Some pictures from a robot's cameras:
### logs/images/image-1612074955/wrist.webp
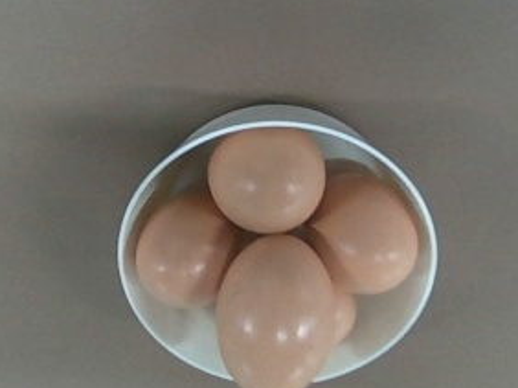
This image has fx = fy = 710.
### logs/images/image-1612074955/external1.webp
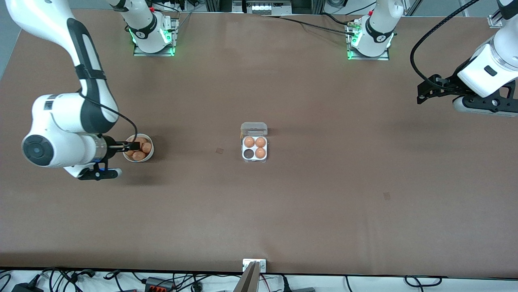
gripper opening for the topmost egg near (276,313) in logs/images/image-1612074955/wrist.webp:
49 mm
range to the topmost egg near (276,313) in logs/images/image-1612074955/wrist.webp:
241 mm
